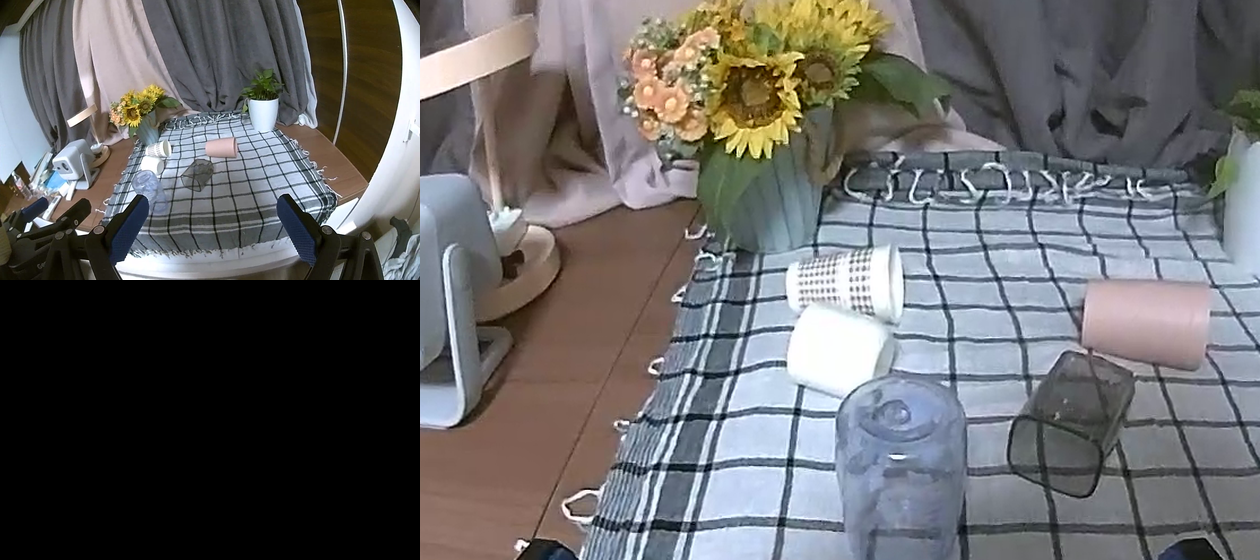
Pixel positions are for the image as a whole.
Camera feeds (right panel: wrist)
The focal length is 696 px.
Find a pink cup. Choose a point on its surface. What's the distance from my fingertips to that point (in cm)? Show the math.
Where the fingertips would meet: pixel (866, 529), depth ≈ 13.1 cm
Pink cup: pixel (1145, 321), depth ≈ 53.3 cm
Ahead = object depth − fingertip depth = 53.3 − 13.1 = 40.2 cm
Right of the fingertips ≈ 22.6 cm
Down from the fingertips ≈ -5.6 cm
Total distance = √(ahead² + right² + down²) = √(40.2² + 22.6² + (-5.6)²) = 46.5 cm
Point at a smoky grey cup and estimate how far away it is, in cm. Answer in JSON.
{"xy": [1071, 424], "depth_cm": 49.3}
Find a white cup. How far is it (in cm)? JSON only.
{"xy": [838, 352], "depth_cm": 50.7}
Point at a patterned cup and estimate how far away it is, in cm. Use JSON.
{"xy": [844, 282], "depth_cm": 58.7}
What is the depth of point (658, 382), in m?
0.56
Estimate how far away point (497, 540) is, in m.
0.43
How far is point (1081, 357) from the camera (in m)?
0.52
